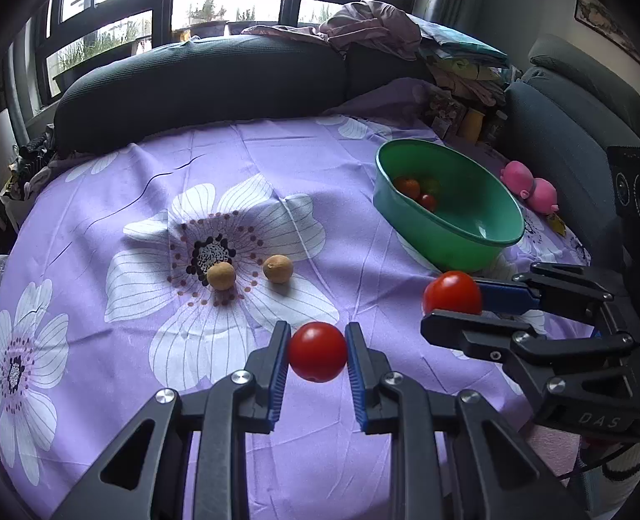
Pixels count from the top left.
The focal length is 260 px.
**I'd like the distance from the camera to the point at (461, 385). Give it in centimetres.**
16.2 centimeters, roughly.

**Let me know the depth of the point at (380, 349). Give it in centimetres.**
Maybe 19.2 centimeters.

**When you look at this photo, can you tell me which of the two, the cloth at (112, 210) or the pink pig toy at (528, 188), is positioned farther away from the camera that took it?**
The pink pig toy, by depth.

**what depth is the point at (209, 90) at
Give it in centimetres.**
It's 42.1 centimeters away.

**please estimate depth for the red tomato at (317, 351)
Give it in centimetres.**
The camera is 9.9 centimeters from the red tomato at (317, 351).

